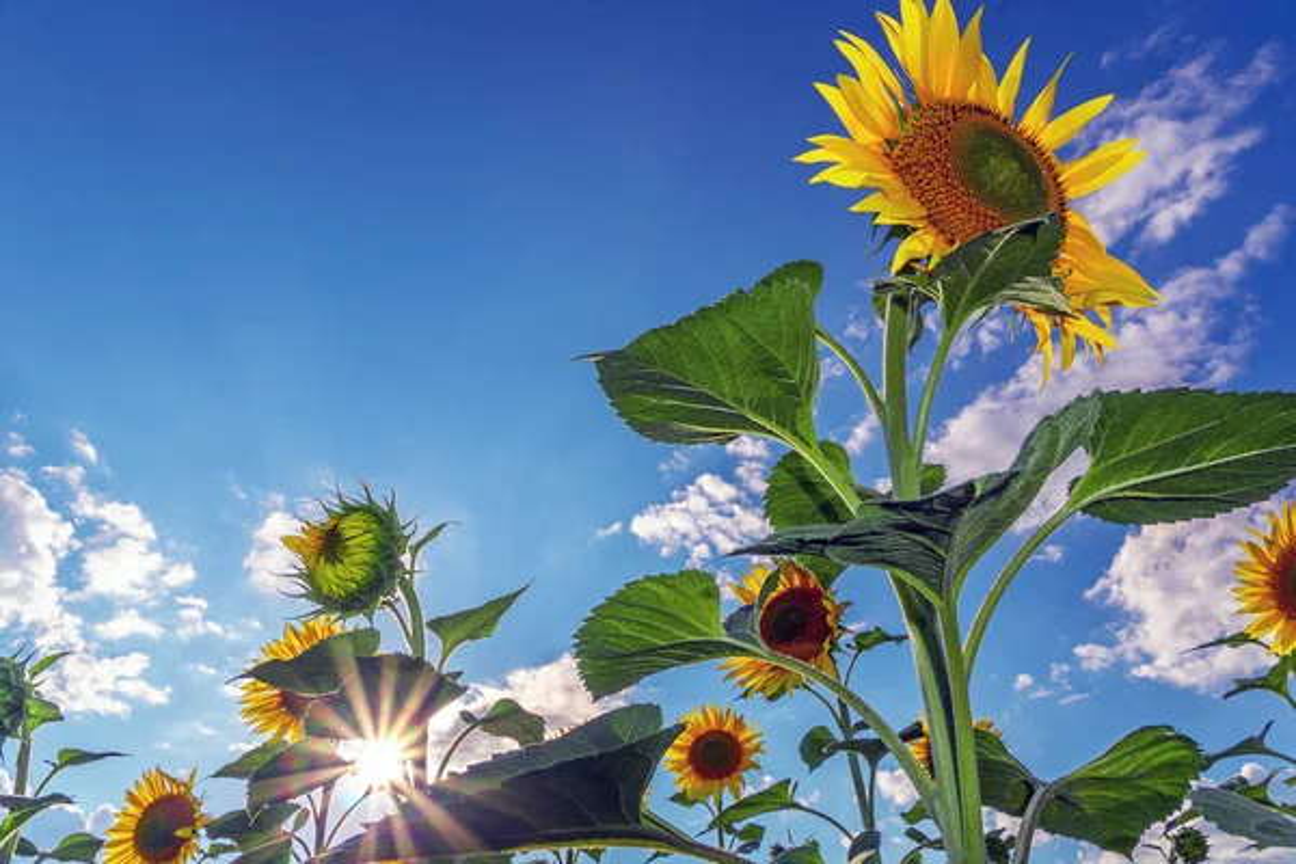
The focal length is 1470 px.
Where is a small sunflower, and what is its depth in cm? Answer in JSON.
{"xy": [787, 629], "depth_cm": 164.2}
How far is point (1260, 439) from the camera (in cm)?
95.5
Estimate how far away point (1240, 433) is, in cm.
95.1
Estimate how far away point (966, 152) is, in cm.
108.4
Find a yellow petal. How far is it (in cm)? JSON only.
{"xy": [1044, 104], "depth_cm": 118.2}
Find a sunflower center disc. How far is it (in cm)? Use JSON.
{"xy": [975, 171], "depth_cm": 106.4}
